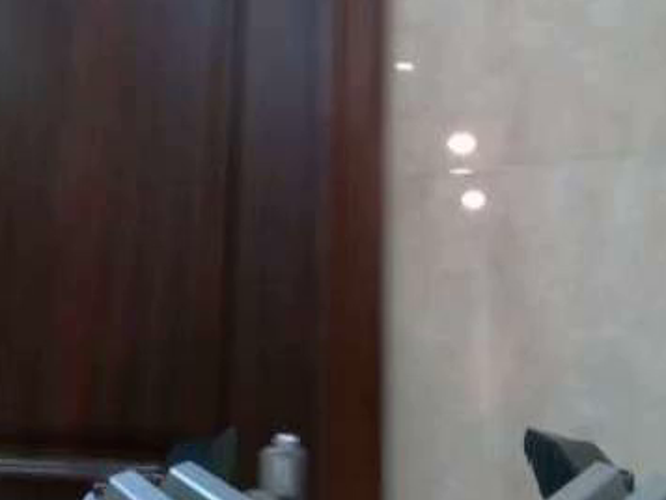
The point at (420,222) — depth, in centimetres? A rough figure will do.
about 48 cm
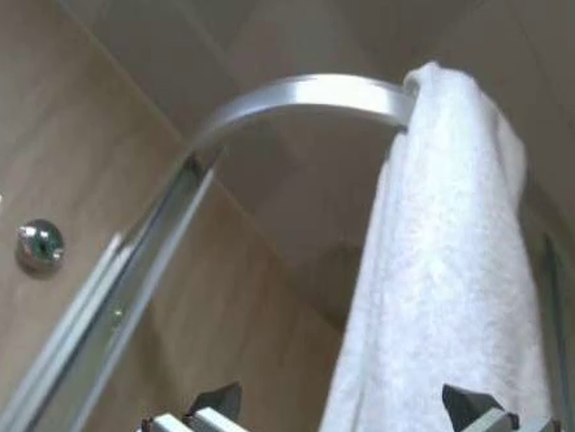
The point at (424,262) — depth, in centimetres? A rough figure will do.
about 35 cm
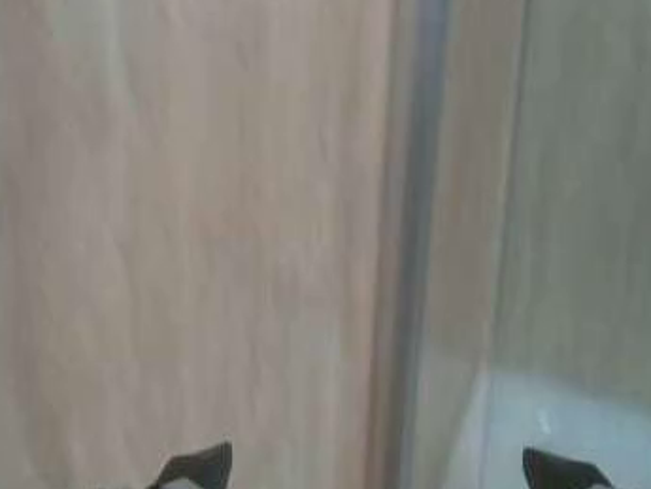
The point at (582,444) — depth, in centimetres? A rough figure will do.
about 57 cm
